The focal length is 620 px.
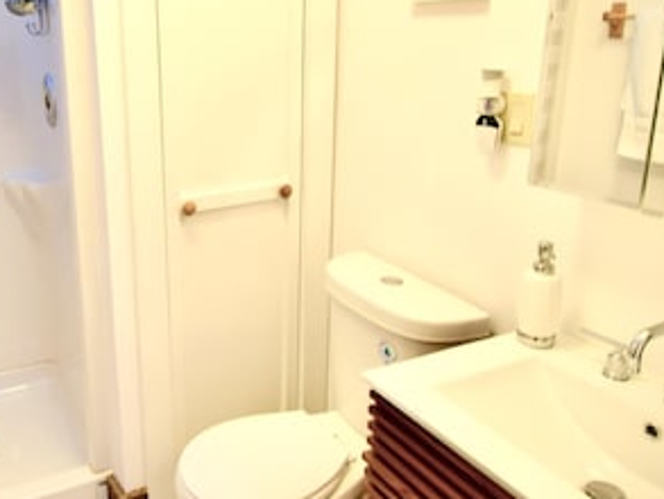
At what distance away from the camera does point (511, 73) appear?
150 cm

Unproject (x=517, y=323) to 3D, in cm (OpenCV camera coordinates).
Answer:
(36, 14, 144)

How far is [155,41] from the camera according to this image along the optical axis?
153cm

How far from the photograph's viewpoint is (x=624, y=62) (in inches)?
50.5

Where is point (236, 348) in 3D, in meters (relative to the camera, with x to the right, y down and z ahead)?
(-0.31, 0.31, 1.98)

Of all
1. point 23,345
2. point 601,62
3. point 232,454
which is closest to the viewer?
point 601,62

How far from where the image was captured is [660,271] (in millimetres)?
1337

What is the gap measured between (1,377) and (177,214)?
4.43 ft

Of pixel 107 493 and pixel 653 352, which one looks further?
pixel 107 493

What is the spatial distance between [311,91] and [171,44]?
0.48 metres

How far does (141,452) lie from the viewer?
73.8 inches

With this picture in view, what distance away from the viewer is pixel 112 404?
6.00ft

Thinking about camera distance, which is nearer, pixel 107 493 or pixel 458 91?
pixel 458 91

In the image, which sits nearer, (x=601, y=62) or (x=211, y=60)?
(x=601, y=62)

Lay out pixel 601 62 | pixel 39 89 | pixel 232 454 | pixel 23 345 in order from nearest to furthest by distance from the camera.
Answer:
pixel 601 62
pixel 232 454
pixel 39 89
pixel 23 345

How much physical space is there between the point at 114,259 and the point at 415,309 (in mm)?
791

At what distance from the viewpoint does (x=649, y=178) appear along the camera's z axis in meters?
1.29

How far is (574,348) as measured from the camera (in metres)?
1.45

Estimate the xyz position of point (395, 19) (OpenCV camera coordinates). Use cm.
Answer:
(16, -62, 171)

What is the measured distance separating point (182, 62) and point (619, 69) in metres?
0.99

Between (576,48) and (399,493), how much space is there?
93 centimetres

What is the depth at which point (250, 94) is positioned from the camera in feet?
5.79

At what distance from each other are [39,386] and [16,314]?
1.04ft
